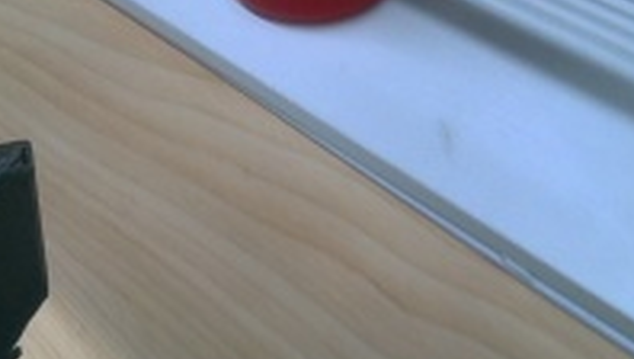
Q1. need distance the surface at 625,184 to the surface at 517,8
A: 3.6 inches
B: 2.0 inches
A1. A

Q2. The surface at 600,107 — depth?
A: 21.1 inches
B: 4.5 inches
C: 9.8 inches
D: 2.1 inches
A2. C

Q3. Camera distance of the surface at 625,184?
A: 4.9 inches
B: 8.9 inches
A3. B

